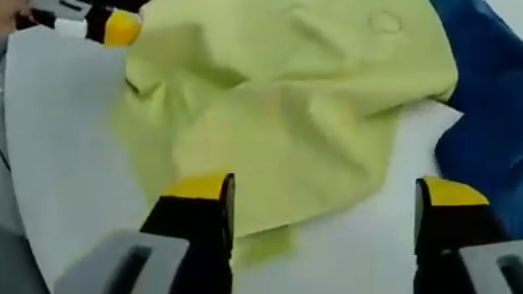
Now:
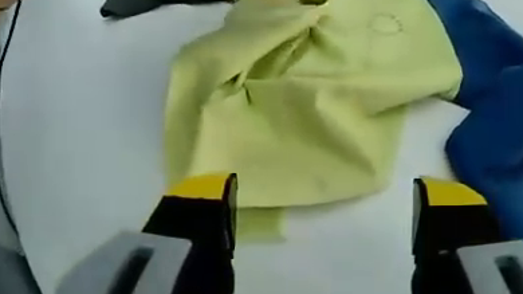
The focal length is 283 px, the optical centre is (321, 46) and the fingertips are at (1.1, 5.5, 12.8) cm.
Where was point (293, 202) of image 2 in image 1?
[289, 205]
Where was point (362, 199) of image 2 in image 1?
[355, 205]
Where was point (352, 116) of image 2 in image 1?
[346, 117]
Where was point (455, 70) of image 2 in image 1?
[451, 72]
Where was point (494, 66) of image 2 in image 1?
[490, 69]
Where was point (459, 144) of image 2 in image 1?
[449, 148]
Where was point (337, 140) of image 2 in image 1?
[331, 143]
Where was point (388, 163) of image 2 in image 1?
[381, 167]
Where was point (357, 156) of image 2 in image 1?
[351, 160]
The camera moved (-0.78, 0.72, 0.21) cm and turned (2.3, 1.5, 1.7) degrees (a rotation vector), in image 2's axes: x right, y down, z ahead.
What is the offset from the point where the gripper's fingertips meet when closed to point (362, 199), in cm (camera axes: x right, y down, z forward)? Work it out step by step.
In image 1: (355, 205)
Lens distortion: too large to triangulate
Depth ~ 15.1 cm
Right of the camera ~ 2.5 cm
Down from the camera ~ 9.2 cm
Offset = (right, down, depth) - fingertips = (2.5, 9.2, 15.1) - (1.1, 5.5, 12.8) = (1.4, 3.7, 2.3) cm
Between the fingers? no
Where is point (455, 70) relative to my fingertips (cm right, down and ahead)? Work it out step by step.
In image 1: (451, 72)
Lens distortion: too large to triangulate
Depth ~ 20.6 cm
Right of the camera ~ 10.6 cm
Down from the camera ~ 1.9 cm
Offset = (right, down, depth) - fingertips = (10.6, 1.9, 20.6) - (1.1, 5.5, 12.8) = (9.5, -3.6, 7.8) cm
Between the fingers? no
